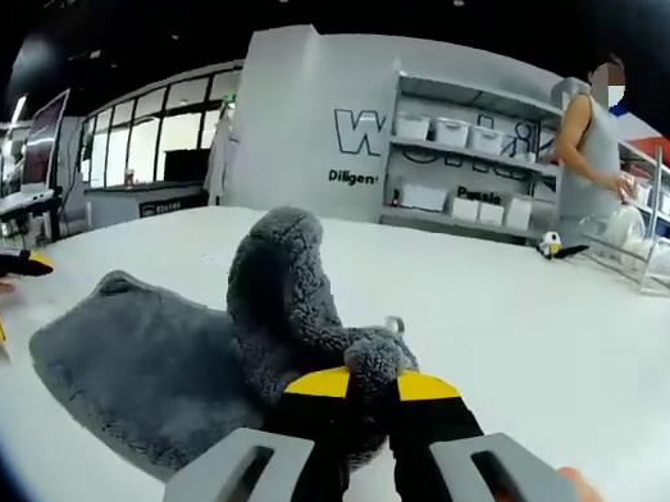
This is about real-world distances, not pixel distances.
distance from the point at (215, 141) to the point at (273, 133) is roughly 0.59 metres
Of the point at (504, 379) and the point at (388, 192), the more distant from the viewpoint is the point at (388, 192).
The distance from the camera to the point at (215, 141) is 2.33 metres.
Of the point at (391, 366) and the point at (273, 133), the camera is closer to the point at (391, 366).
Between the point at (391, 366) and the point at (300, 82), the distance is 2.86 metres.
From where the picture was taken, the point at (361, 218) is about 2.69 metres away.
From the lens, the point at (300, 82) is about 2.33 metres away.
